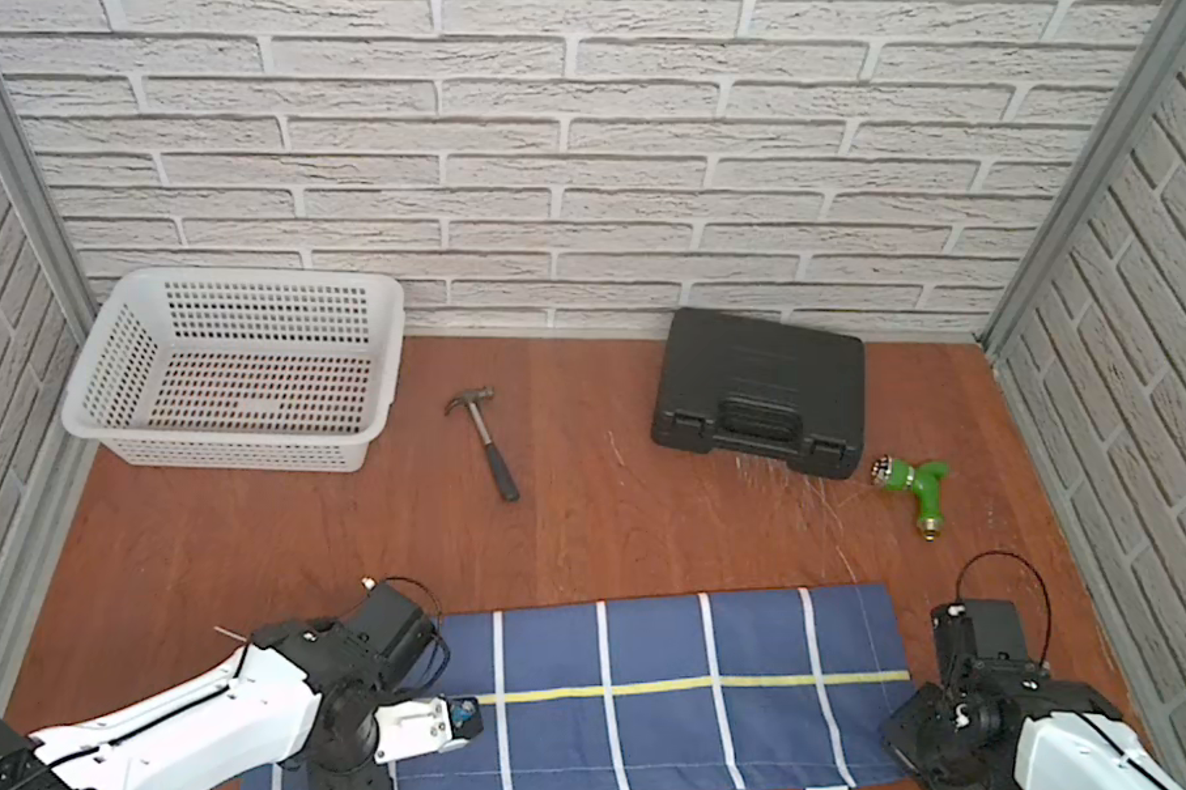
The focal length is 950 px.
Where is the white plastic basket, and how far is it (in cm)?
(204, 366), 119.0 cm
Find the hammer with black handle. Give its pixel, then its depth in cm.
(474, 399), 115.0 cm
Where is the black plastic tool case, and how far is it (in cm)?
(736, 387), 111.4 cm
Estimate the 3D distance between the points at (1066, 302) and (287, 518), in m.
0.955
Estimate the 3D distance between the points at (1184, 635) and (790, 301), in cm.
56.0
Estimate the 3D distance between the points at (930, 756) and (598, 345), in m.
0.628
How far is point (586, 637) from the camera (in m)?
0.953
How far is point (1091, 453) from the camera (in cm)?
107.9
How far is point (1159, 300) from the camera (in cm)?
97.0
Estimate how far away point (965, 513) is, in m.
1.064
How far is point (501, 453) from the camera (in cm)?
111.5
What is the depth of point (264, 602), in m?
0.989
